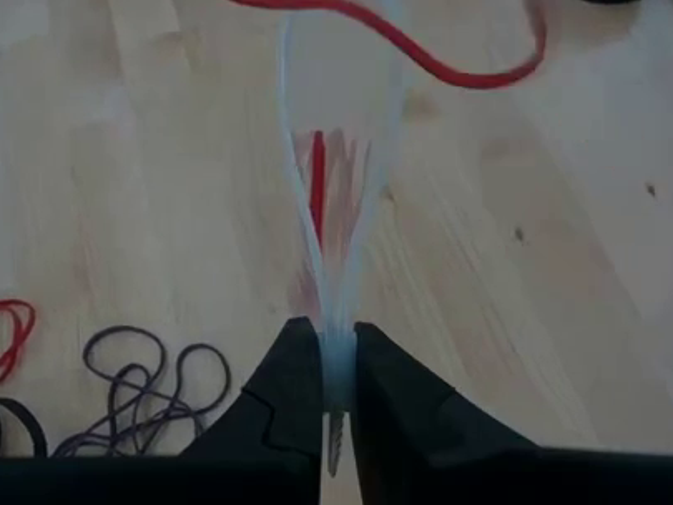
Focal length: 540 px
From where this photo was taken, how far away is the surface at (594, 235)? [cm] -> around 28.4 centimetres
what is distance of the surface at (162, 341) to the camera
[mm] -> around 267 millimetres
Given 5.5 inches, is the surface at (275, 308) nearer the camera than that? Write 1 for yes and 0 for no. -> 0
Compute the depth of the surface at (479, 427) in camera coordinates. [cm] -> around 6.5 centimetres
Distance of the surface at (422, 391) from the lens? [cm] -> around 7.3 centimetres
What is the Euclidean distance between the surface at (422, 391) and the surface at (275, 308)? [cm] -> around 20.5 centimetres
